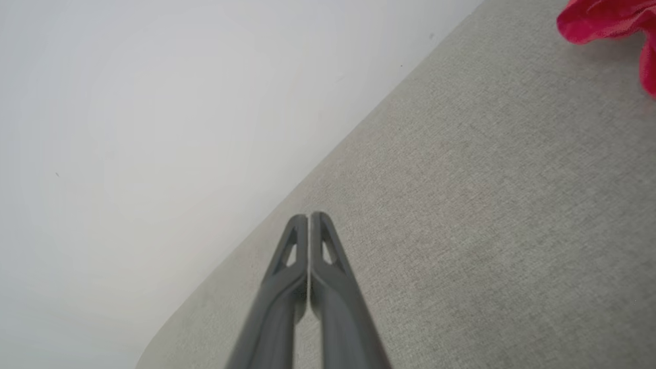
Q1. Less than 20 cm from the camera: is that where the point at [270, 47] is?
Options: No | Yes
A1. No

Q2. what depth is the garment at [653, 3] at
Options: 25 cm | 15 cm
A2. 15 cm

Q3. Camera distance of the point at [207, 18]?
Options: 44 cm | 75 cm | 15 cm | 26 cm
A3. 44 cm

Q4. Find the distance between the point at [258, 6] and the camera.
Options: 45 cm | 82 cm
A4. 45 cm

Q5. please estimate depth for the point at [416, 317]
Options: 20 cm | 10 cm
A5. 20 cm

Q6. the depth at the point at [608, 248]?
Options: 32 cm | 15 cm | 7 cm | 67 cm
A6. 15 cm

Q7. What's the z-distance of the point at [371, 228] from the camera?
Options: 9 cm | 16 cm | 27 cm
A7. 27 cm

